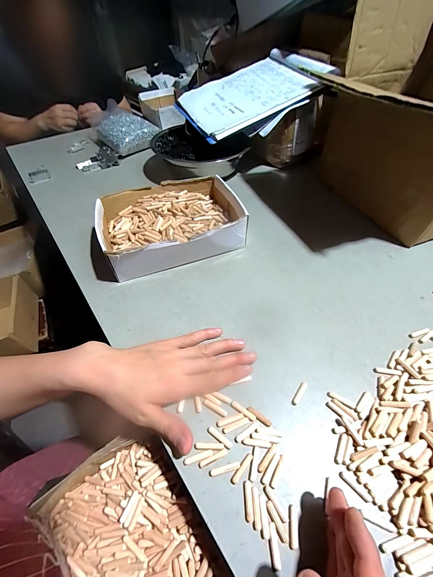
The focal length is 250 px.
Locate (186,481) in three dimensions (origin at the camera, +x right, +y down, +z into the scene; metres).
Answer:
(-0.030, 0.191, 0.246)

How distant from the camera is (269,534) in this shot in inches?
8.59

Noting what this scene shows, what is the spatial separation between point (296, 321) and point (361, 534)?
0.228m

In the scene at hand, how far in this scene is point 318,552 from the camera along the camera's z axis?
0.693 feet

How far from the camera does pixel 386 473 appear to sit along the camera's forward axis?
0.792 feet

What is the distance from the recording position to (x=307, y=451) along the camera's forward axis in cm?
26.0

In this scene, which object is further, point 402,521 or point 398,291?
point 398,291

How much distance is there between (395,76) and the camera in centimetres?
50.7

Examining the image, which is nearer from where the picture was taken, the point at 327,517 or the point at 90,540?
the point at 327,517

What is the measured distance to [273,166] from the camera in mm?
661

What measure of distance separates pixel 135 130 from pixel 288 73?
1.372 feet

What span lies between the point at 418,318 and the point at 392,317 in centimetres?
3.5

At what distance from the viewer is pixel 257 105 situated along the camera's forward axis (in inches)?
21.47

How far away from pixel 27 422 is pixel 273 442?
121.6 cm

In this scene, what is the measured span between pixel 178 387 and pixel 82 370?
0.105 meters

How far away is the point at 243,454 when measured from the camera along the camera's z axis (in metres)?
0.255

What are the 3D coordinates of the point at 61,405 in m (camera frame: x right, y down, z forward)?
(-0.679, 0.512, 1.091)

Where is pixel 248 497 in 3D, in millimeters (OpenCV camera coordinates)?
(30, 197, 235)

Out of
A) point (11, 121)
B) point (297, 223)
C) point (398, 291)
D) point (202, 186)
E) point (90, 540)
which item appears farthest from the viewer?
point (11, 121)

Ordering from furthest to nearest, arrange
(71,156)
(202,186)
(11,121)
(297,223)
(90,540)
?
(11,121), (71,156), (297,223), (202,186), (90,540)

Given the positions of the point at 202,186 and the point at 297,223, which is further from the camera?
the point at 297,223

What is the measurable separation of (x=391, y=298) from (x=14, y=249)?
3.710 ft

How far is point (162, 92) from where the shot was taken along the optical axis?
0.940 metres
